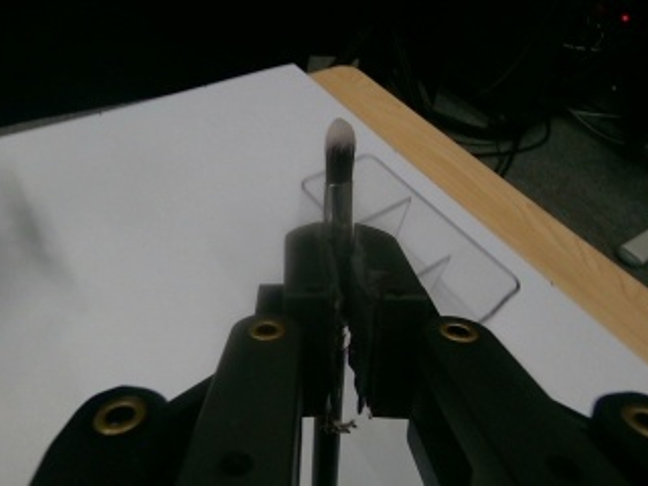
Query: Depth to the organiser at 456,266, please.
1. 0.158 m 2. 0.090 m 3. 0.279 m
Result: 3. 0.279 m
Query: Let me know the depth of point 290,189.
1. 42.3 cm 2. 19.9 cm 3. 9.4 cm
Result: 1. 42.3 cm
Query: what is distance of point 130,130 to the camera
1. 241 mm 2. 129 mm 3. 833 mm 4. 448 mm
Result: 4. 448 mm
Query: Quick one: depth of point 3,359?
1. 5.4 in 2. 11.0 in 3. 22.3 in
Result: 2. 11.0 in
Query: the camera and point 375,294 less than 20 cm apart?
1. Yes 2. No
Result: 1. Yes
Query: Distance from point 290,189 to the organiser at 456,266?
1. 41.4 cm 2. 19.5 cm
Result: 2. 19.5 cm
